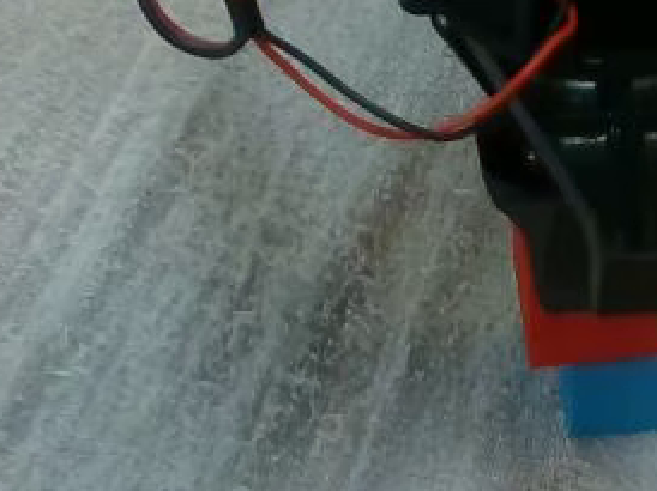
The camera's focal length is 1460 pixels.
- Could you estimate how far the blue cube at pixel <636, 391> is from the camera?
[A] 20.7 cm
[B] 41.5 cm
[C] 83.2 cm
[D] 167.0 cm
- B
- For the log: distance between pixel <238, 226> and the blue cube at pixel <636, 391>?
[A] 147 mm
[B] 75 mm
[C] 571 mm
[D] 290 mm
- A
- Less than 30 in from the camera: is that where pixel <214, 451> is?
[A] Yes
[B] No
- A
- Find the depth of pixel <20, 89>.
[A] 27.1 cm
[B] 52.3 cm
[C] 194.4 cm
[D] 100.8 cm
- B
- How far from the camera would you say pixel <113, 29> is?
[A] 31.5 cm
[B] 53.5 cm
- B
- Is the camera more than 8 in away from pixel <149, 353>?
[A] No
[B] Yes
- B
